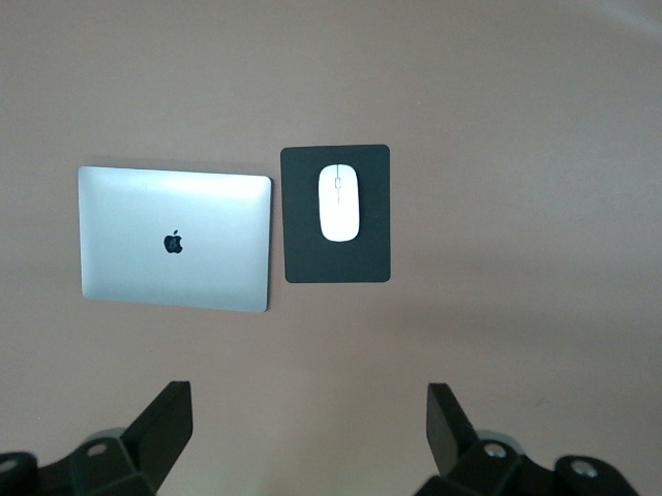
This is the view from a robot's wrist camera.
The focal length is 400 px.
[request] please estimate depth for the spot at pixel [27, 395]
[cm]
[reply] 68.2 cm.
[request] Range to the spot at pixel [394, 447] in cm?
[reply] 66.1 cm.
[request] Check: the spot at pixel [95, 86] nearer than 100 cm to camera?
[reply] Yes.
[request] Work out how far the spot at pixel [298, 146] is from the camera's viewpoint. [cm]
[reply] 60.0 cm.
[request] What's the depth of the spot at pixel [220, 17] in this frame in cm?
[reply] 58.0 cm.
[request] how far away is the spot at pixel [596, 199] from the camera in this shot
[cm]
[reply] 58.9 cm.
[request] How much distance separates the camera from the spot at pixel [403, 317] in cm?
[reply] 62.9 cm.
